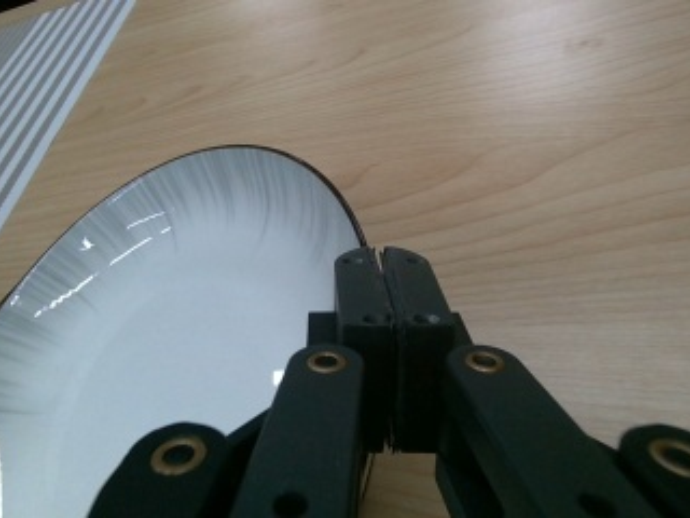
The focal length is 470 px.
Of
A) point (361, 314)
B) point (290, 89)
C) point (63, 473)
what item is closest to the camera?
point (361, 314)

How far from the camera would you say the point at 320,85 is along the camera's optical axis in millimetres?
279

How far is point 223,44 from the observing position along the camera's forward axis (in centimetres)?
34.6

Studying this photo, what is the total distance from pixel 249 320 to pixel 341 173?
9.5cm

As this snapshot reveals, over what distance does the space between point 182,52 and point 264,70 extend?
0.095 m

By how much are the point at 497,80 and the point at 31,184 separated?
0.316 m

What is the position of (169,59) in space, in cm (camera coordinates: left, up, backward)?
(13.7, 15.5, -36.1)

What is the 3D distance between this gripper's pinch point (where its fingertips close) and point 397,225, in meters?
0.099

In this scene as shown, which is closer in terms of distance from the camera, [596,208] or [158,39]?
[596,208]

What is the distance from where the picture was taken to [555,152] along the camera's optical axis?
0.201 m

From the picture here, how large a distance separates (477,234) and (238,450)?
0.152 meters

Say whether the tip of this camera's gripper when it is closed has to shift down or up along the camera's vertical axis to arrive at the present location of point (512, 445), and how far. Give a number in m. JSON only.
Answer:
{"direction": "down", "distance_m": 0.016}

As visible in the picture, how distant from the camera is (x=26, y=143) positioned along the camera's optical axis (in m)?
0.364

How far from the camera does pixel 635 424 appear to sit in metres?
0.141

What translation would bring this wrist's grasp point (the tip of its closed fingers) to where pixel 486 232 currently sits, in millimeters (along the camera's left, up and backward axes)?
(-50, 17, -79)

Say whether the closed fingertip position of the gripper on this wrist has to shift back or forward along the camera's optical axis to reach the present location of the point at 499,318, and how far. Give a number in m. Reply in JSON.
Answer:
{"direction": "forward", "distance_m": 0.058}

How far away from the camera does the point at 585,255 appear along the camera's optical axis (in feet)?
0.567

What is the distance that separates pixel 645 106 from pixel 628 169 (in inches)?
1.38

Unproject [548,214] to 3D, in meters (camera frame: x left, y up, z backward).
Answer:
(-0.081, 0.018, -0.186)

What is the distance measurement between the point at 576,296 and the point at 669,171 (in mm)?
65

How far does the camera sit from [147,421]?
6.86 inches

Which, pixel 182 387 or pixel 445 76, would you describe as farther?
pixel 445 76

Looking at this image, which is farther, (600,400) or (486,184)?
(486,184)

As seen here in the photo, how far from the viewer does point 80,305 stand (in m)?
0.199

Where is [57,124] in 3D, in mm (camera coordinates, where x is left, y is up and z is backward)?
(227, 106, -365)

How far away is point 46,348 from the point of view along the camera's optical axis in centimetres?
19.3

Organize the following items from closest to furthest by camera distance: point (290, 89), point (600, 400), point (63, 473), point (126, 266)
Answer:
point (600, 400)
point (63, 473)
point (126, 266)
point (290, 89)
